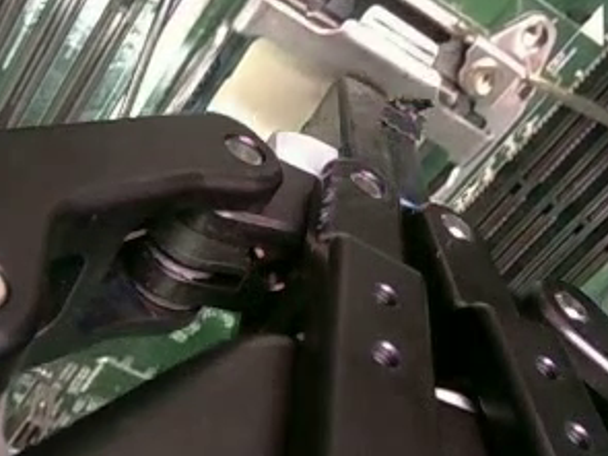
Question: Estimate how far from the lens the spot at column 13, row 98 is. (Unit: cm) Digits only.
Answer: 17.2

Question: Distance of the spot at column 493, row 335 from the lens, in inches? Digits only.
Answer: 3.8

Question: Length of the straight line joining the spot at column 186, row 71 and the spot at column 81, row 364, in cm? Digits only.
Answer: 9.2

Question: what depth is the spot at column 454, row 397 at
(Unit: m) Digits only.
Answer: 0.097

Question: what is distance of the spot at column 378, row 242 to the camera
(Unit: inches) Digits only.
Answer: 4.2

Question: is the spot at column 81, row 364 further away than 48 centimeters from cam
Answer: No

